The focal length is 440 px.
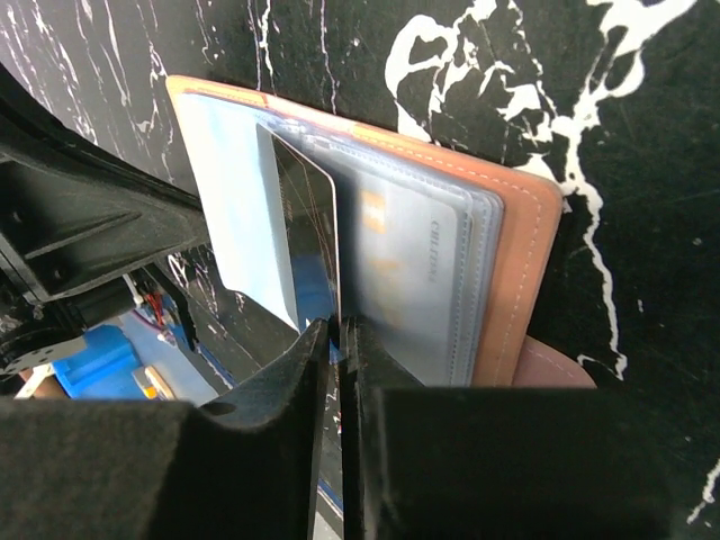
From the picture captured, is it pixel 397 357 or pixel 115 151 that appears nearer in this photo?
pixel 397 357

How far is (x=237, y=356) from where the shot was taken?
312 millimetres

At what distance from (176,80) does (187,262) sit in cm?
14.8

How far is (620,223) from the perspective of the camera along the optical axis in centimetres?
8.2

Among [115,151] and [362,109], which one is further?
[115,151]

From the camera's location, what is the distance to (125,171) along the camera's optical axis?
19.8 centimetres

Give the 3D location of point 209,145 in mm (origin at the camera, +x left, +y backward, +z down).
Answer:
(58, -171, -50)

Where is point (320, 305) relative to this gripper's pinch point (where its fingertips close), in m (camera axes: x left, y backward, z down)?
(0.007, -0.012, -0.005)

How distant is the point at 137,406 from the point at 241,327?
250mm

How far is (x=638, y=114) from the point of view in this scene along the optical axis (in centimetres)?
7.3

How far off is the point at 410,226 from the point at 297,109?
53mm

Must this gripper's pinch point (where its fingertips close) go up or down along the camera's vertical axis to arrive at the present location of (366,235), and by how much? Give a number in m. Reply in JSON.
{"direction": "up", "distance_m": 0.028}

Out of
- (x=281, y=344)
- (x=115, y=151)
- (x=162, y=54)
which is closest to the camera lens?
(x=162, y=54)

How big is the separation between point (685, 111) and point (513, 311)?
53mm

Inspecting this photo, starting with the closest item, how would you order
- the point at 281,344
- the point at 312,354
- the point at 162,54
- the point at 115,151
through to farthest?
the point at 312,354 < the point at 162,54 < the point at 281,344 < the point at 115,151

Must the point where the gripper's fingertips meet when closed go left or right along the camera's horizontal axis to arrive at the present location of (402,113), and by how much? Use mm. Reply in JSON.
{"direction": "right", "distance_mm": 18}

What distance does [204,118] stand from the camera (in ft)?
0.54

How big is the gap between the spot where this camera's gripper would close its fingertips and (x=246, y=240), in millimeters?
63

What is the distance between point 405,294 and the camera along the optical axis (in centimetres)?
12.5

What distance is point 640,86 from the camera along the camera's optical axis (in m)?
0.07

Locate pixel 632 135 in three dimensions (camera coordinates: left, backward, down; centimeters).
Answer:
(-4.6, -7.5, -2.4)

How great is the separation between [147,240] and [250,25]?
0.373 feet

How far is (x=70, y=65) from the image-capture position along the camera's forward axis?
292 millimetres

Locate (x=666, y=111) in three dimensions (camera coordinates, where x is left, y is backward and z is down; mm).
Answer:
(-49, -70, -26)

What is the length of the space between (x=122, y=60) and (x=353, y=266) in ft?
0.59

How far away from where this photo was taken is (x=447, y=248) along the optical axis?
0.11m

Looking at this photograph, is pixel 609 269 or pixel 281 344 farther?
pixel 281 344
